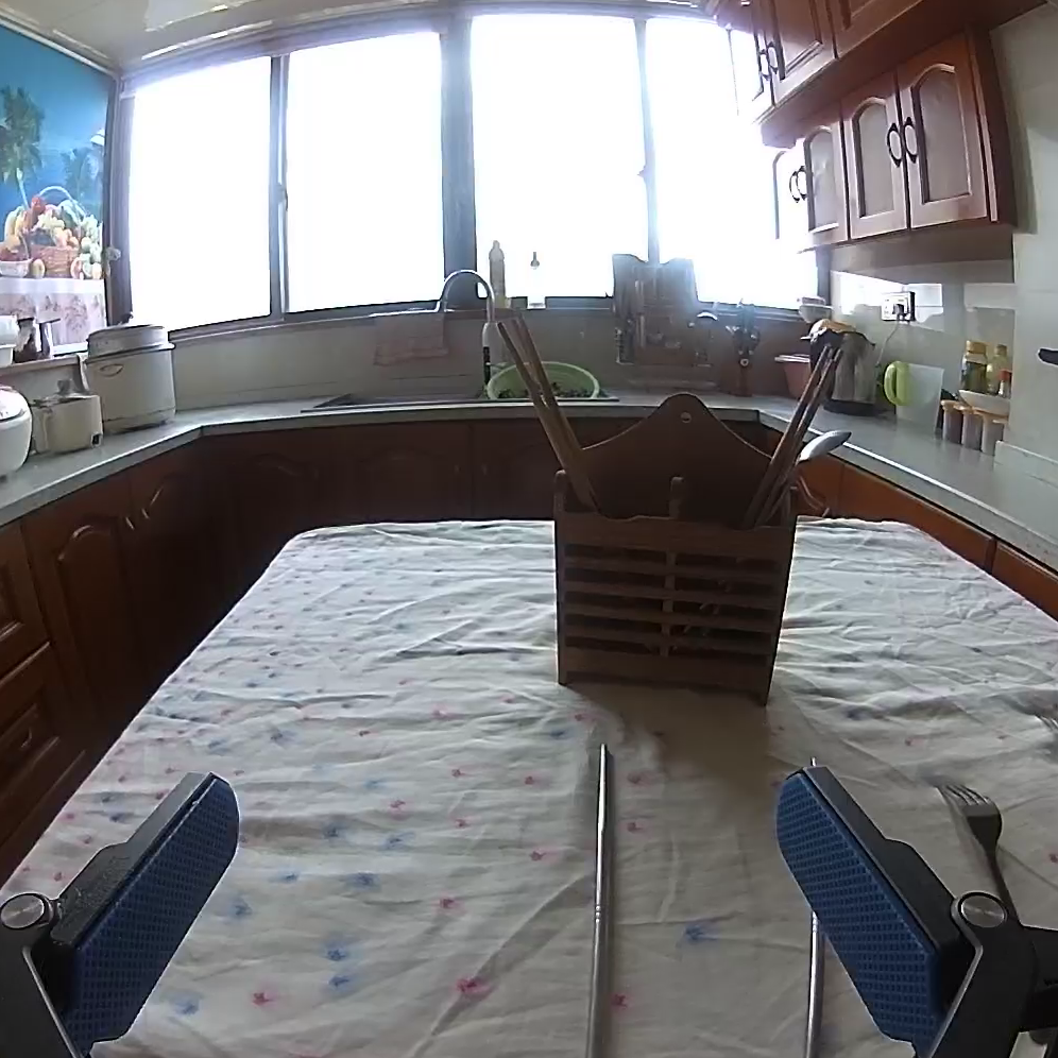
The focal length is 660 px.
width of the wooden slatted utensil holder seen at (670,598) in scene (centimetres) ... 14
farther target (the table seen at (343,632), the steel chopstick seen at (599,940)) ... table
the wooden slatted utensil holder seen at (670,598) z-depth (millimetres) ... 390
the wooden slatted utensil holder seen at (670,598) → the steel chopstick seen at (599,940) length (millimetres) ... 216
